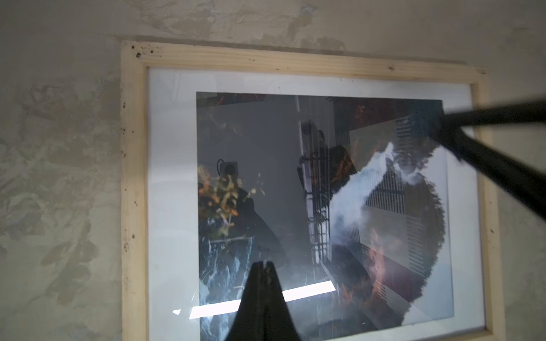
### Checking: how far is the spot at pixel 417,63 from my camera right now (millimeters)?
240 millimeters.

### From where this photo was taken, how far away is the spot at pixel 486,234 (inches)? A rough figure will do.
11 inches from the camera.

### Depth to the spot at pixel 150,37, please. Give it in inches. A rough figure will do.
Roughly 8 inches from the viewpoint.

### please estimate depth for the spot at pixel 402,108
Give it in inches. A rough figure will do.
Close to 10 inches.

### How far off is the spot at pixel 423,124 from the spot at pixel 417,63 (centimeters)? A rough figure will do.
approx 7 centimeters

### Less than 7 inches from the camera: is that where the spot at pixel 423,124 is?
no

